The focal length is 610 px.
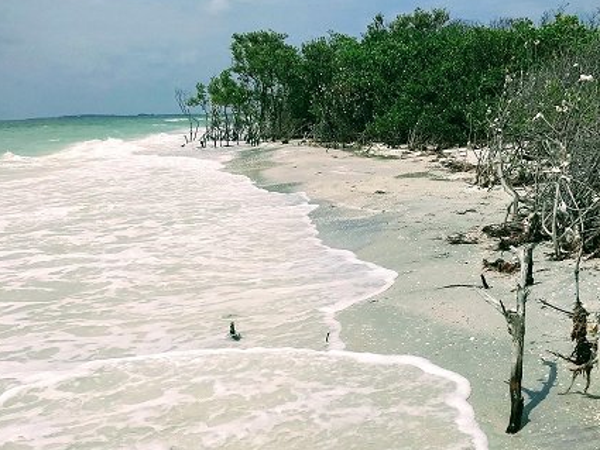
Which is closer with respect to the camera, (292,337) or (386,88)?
(292,337)

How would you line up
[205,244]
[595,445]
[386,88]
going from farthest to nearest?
1. [386,88]
2. [205,244]
3. [595,445]

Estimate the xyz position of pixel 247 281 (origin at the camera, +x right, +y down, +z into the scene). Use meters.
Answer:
(-0.75, 0.83, 8.84)

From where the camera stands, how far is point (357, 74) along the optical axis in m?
31.7

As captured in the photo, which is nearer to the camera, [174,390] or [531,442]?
[531,442]

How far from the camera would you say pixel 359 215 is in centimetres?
1313

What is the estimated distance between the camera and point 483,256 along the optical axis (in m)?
8.72

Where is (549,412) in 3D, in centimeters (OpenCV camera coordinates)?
(191, 143, 440)

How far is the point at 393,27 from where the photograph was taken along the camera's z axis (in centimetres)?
3997

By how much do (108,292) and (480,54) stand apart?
18.9 meters

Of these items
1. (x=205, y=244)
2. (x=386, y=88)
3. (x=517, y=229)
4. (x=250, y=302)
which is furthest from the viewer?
(x=386, y=88)

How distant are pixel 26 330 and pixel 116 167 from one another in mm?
22870

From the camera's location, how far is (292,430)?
459 cm

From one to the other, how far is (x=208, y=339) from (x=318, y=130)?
1131 inches

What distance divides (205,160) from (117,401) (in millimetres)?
26383

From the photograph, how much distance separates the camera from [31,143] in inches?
2004

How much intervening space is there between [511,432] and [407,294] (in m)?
3.29

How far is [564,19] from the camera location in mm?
20853

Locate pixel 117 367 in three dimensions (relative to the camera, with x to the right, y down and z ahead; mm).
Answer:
(-1803, 1426, 6107)

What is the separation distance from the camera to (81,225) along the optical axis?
14360 millimetres

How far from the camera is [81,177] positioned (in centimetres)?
2544

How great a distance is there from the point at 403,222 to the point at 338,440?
7715 millimetres

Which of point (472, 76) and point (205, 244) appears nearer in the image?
point (205, 244)
